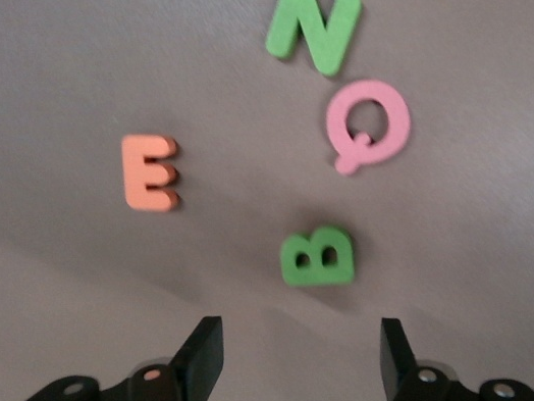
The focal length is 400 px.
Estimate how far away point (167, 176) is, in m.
0.167
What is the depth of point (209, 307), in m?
0.189
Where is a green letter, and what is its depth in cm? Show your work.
Position in the image: (298, 9)
Edges: (275, 9), (351, 37)
Size in pixels = √((351 - 275)² + (37 - 9)²) = 81 px
Physical size ≈ 3.1 cm
Depth = focal length · physical size / size in pixels = 400 · 3.1 / 81 = 15.3 cm
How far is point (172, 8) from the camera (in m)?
0.159
